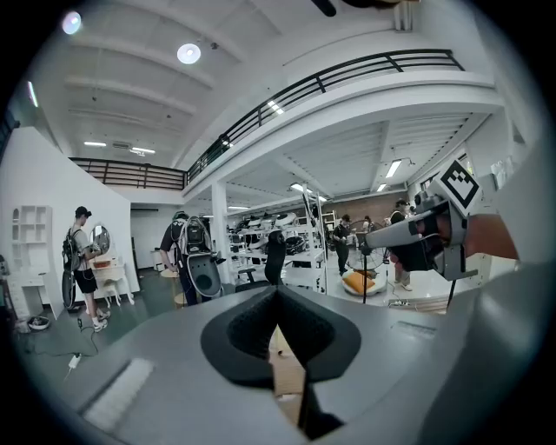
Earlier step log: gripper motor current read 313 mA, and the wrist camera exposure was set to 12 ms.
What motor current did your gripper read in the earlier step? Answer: The gripper motor current read 313 mA.
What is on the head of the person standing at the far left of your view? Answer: A dark cap
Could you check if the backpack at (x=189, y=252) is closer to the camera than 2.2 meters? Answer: yes
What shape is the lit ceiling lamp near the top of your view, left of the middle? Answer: The lamp is round.
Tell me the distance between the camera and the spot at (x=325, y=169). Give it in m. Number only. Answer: 3.36
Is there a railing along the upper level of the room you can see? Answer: Yes, a dark railing runs along the upper level.
